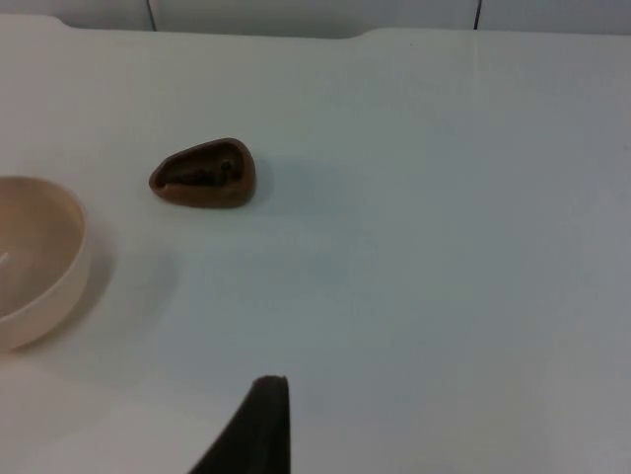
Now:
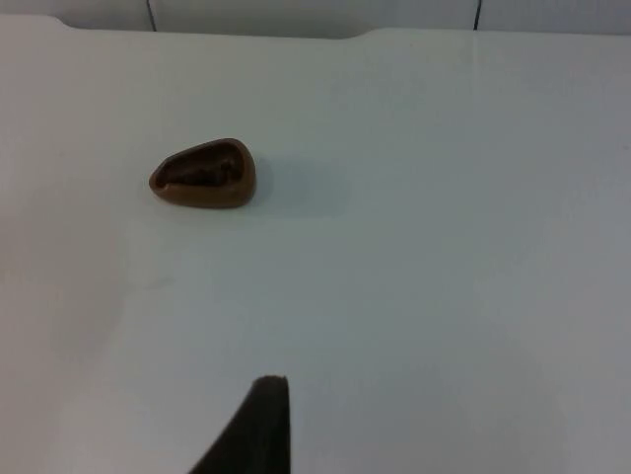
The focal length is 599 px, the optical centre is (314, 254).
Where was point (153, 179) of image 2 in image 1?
[152, 179]
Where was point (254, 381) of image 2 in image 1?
[255, 381]
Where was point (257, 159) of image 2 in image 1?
[257, 159]
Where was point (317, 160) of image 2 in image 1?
[318, 160]
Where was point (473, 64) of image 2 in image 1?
[474, 64]
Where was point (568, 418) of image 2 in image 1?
[570, 418]
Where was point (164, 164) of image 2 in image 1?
[163, 164]
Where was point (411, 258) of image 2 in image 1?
[412, 258]
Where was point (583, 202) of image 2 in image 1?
[584, 202]
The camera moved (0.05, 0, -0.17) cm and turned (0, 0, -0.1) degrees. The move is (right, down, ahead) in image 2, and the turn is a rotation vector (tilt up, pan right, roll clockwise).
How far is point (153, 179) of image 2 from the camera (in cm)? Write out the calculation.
Same point in image 1: (152, 179)
Lens distortion: small
With the camera's turn undone = (152, 179) rotated by (0, 0, 0.1) degrees = (152, 179)
Parallax in x = 152 - 153 = -1 px, too small to triangulate
Estimated depth ≈ 53.9 cm
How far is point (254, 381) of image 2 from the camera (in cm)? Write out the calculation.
Same point in image 1: (255, 381)
Lens distortion: small
With the camera's turn undone = (255, 381) rotated by (0, 0, 0.1) degrees = (255, 381)
Parallax in x = 255 - 254 = 1 px, too small to triangulate
Estimated depth ≈ 42.5 cm
